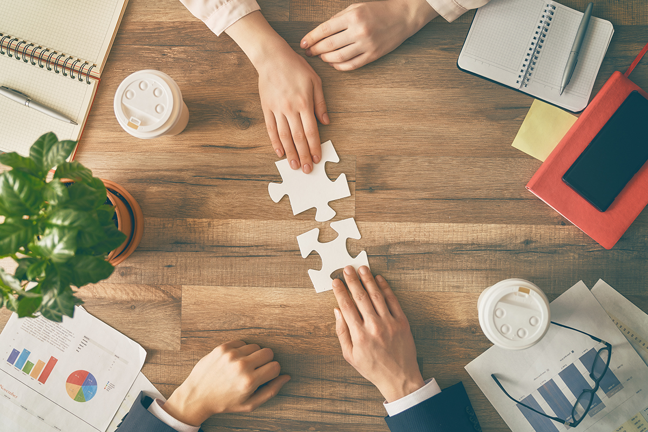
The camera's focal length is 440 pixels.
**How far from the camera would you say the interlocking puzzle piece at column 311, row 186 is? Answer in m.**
0.574

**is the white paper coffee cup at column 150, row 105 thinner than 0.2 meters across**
yes

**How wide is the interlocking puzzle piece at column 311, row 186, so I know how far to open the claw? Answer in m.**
0.105

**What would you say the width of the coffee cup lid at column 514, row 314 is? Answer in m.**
0.089

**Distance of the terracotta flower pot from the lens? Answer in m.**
0.516

